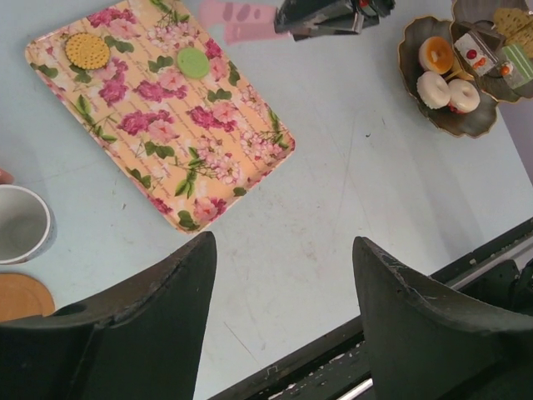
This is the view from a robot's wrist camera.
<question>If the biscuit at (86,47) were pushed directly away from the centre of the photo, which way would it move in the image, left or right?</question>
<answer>Left</answer>
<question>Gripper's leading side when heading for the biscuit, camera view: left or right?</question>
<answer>Left</answer>
